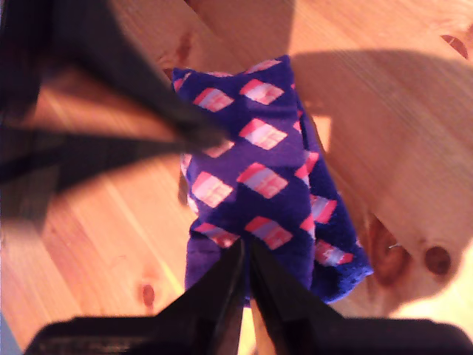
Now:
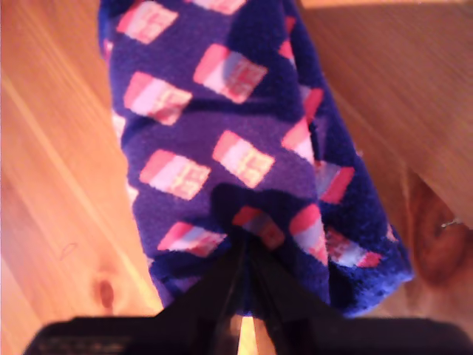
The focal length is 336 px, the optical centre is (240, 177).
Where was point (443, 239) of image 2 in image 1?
[390, 256]
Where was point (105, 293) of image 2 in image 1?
[147, 295]
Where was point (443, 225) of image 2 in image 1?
[389, 247]
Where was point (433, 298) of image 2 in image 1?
[384, 294]
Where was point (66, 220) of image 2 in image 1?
[117, 238]
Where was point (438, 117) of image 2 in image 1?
[386, 179]
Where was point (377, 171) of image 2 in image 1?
[349, 210]
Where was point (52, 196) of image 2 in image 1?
[106, 218]
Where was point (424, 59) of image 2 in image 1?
[378, 143]
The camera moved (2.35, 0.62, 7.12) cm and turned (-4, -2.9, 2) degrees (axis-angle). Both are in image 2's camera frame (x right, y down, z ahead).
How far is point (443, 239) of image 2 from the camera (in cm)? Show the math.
Match in image 1: (390, 256)
Lens distortion: small
With the camera's turn undone = (390, 256) rotated by (4, 2.9, -2) degrees = (411, 228)
Disparity in x = 411 − 443 = -32 px
Pixels from centre = 411 − 240 = 171 px
Depth = (focal length × move right − pixels from centre × move ahead) / disparity = (336 × 2.35 − 171 × 7.12) / (-32) = (789.6 − 1217.52) / (-32) = -427.92 / (-32) = 13.4 cm
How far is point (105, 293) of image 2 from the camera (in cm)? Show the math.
Match in image 1: (147, 295)
Lens distortion: small
With the camera's turn undone = (147, 295) rotated by (4, 2.9, -2) degrees = (170, 271)
Disparity in x = 170 − 105 = 65 px
Pixels from centre = 170 − 240 = -70 px
Depth = (focal length × move right − pixels from centre × move ahead) / disparity = (336 × 2.35 − (-70) × 7.12) / 65 = (789.6 − (-498.4)) / 65 = 1288 / 65 = 19.8 cm
